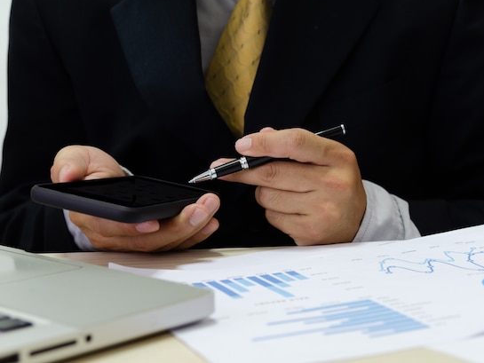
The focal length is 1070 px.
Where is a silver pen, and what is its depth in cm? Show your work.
Location: (253, 160)
Opposite edges: (189, 181), (344, 128)
Size in pixels = √((344 − 189)² + (181 − 128)²) = 164 px
Real size ≈ 13.4 cm
Distance from the camera = focal length × real size ÷ size in pixels = 1070 × 13.4 ÷ 164 = 87.4 cm
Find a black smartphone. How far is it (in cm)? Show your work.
Location: (118, 197)
Opposite edges: (31, 195), (207, 192)
Size in pixels = √((207 − 31)² + (195 − 192)²) = 176 px
Real size ≈ 13.6 cm
Distance from the camera = focal length × real size ÷ size in pixels = 1070 × 13.6 ÷ 176 = 82.7 cm
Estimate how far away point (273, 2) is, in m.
1.13
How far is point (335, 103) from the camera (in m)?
1.11
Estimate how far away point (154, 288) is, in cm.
67.3
